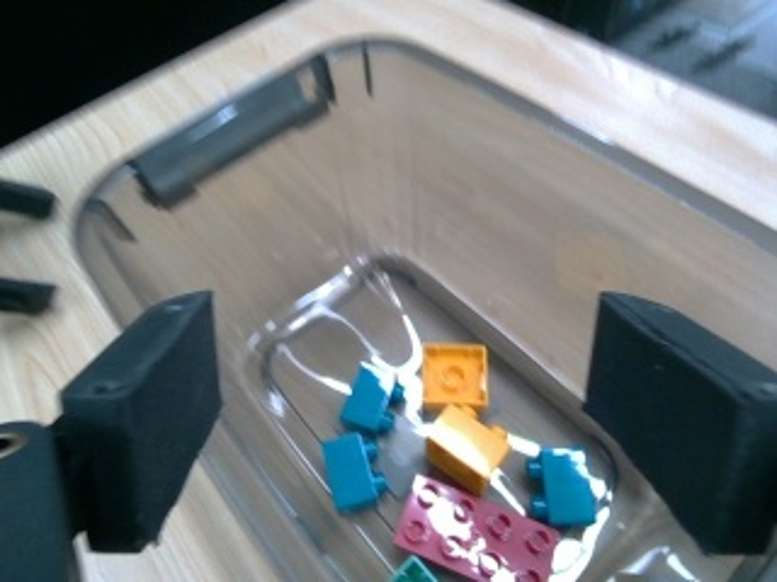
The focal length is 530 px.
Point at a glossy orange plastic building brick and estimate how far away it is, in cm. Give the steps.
Position in the image: (452, 360)
Edge pixels: (423, 378), (486, 378)
Span in pixels = 486 − 423 = 63 px
Real span ≈ 3.1 cm
Depth = focal length × real span ÷ span in pixels = 530 × 3.1 ÷ 63 = 26.1 cm
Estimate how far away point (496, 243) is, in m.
0.259
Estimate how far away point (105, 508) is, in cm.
6.8
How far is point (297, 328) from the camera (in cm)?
30.5
